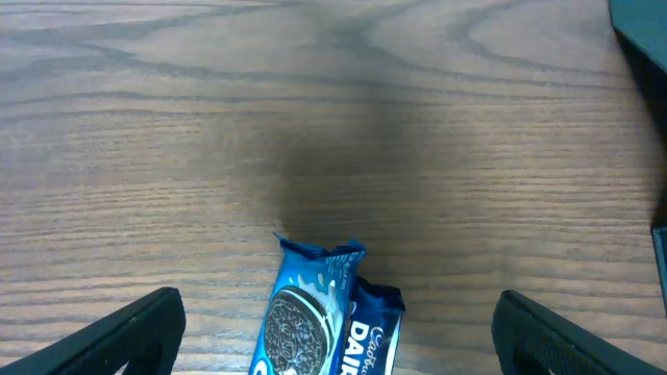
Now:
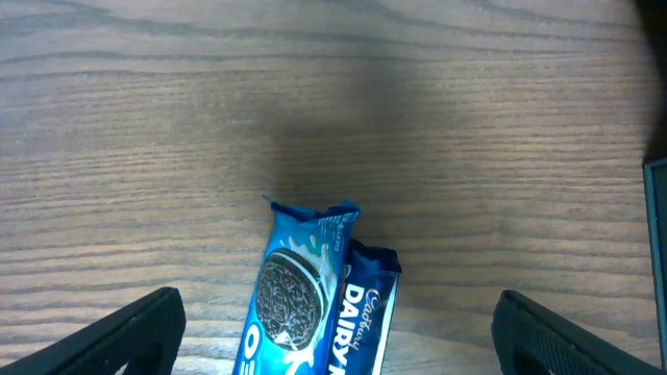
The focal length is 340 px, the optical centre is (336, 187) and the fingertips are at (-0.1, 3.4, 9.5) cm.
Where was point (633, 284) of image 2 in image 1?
[633, 325]
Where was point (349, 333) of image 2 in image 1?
[354, 371]
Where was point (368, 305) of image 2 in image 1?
[372, 343]
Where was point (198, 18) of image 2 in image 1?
[216, 62]
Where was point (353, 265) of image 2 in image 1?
[358, 302]
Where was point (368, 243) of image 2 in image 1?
[373, 280]
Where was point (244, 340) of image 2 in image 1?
[251, 374]
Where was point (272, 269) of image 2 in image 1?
[281, 306]
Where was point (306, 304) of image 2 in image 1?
[313, 341]
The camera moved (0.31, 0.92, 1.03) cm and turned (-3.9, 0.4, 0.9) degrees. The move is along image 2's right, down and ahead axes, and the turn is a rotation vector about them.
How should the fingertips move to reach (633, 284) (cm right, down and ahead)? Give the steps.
In image 1: (633, 325)
Lens distortion: small
Corrected for the turn = (633, 325) rotated by (3.9, -0.4, -0.9) degrees = (624, 294)
Parallax in y = 294 - 284 = 10 px
Pixels from centre = 294 - 187 = 107 px
Depth = (focal length * move down - pixels from centre * move ahead) / parallax = (340 * 0.92 - 107 * 1.03) / 10 = (312.8 - 110.21) / 10 = 202.59 / 10 = 20.3 cm
Right of the camera ≈ 18.0 cm
Down from the camera ≈ 5.9 cm
From the fingertips = (right, down, depth) - fingertips = (18.0, 5.9, 20.3) - (-0.1, 3.4, 9.5) = (18.1, 2.5, 10.8) cm
Would closing now pinch that exact spot? no
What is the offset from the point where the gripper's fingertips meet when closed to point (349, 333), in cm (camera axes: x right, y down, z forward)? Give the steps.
In image 1: (354, 371)
Lens distortion: small
Corrected for the turn = (354, 371) rotated by (3.9, -0.4, -0.9) degrees = (354, 342)
Parallax in y = 342 - 333 = 9 px, too small to triangulate
Depth by eye ≈ 17.6 cm
Right of the camera = (x - centre x) * depth / focal length = (349 - 336) * 17.6 / 340 = 0.7 cm
Down from the camera = (y - centre y) * depth / focal length = (333 - 187) * 17.6 / 340 = 7.6 cm
From the fingertips = (right, down, depth) - fingertips = (0.7, 7.6, 17.6) - (-0.1, 3.4, 9.5) = (0.8, 4.2, 8.1) cm
Would closing now pinch that exact spot? no
